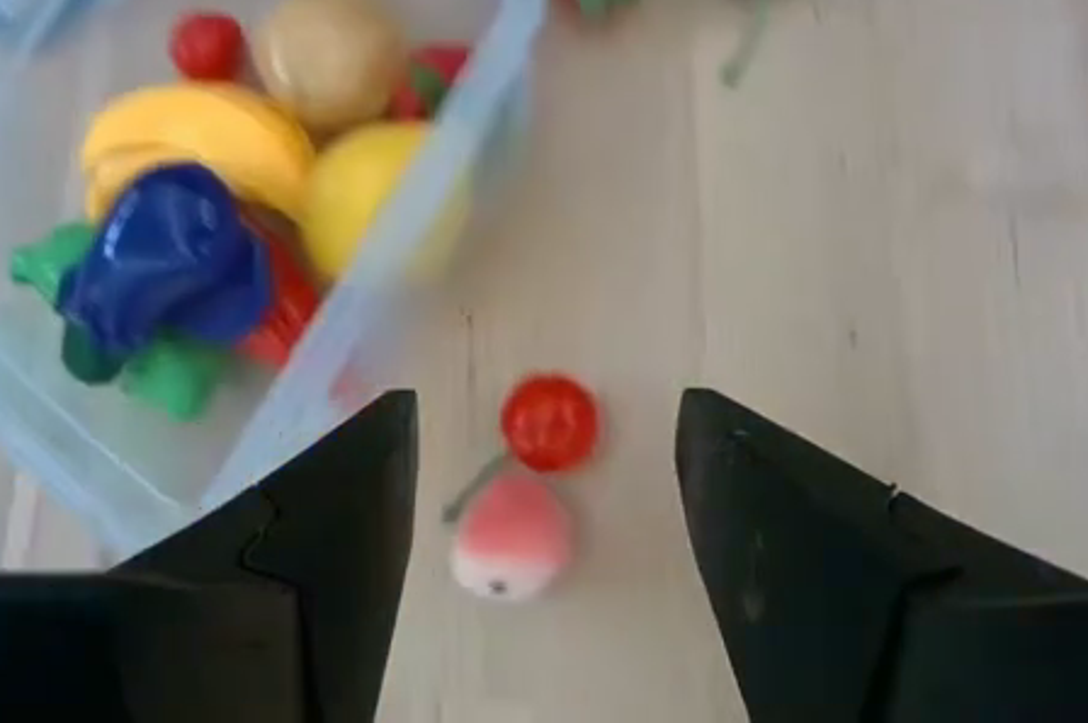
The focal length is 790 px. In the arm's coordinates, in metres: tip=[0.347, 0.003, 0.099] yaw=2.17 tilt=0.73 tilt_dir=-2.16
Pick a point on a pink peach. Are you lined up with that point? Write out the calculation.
Pink peach: pixel (508, 539)
Spot straight below the gripper: (650, 488)
Offset right in the picture ≈ -0.032 m
Offset up in the picture ≈ -0.013 m
Picture right, in the arm's axes = (cos(yaw), sin(yaw)) = (cos(2.17), sin(2.17)) = (-0.564, 0.826)
Picture up, in the arm's axes = (-sin(yaw), cos(yaw)) = (-0.826, -0.564)
Move = offset right · picture right + offset up · picture up = -0.032 · (-0.564, 0.826) + (-0.013) · (-0.826, -0.564) = (0.029, -0.019) m
Target = tip + move = (0.347, 0.003) + (0.029, -0.019) = (0.376, -0.016) m
Length of the move = √(0.029² + (-0.019)²) = 0.035 m
Lined up (within 0.02 m)? 0.035 ≥ 0.02, so no
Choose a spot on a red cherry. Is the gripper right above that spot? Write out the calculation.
Red cherry: pixel (550, 420)
Spot straight below the gripper: (650, 488)
Offset right in the picture ≈ -0.022 m
Offset up in the picture ≈ 0.015 m
Picture right, in the arm's axes = (cos(yaw), sin(yaw)) = (cos(2.17), sin(2.17)) = (-0.564, 0.826)
Picture up, in the arm's axes = (-sin(yaw), cos(yaw)) = (-0.826, -0.564)
Move = offset right · picture right + offset up · picture up = -0.022 · (-0.564, 0.826) + 0.015 · (-0.826, -0.564) = (0.000, -0.027) m
Target = tip + move = (0.347, 0.003) + (0.000, -0.027) = (0.347, -0.024) m
Length of the move = √(0.000² + (-0.027)²) = 0.027 m
Lined up (within 0.02 m)? 0.027 ≥ 0.02, so no
